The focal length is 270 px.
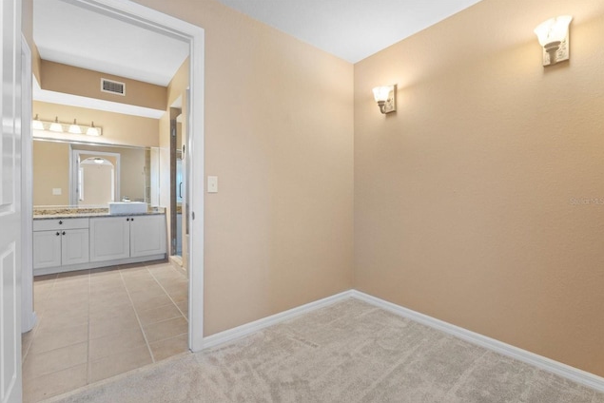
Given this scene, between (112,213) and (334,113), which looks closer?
(334,113)

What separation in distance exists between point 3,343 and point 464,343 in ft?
8.73

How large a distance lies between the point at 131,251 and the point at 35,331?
7.06 ft

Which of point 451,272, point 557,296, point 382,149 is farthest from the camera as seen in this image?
point 382,149

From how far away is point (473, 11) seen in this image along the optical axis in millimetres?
2068

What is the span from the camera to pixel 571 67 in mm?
1666

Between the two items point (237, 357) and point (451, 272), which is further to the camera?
point (451, 272)

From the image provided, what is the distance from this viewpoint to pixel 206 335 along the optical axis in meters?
2.00

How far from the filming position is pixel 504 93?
76.1 inches

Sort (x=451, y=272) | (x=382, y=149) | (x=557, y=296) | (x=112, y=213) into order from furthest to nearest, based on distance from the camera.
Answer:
1. (x=112, y=213)
2. (x=382, y=149)
3. (x=451, y=272)
4. (x=557, y=296)

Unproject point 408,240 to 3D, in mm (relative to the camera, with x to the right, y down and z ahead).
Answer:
(993, 367, 2520)

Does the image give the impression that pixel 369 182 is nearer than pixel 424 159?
No

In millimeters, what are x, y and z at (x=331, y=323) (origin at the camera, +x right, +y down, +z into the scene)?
(261, 1081, 2391)

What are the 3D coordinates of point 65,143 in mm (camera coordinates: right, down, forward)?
(-3641, -886, 4140)

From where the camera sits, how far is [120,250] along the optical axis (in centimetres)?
421

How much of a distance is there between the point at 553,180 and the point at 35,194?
592 centimetres

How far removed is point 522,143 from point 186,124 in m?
3.42

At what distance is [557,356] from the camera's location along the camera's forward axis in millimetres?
1737

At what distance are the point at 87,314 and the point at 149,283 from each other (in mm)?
905

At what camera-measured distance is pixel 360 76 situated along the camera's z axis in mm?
2946

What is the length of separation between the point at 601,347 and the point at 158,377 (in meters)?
2.66

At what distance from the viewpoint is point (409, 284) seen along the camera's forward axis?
2.52 meters

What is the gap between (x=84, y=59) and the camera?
3.46 metres
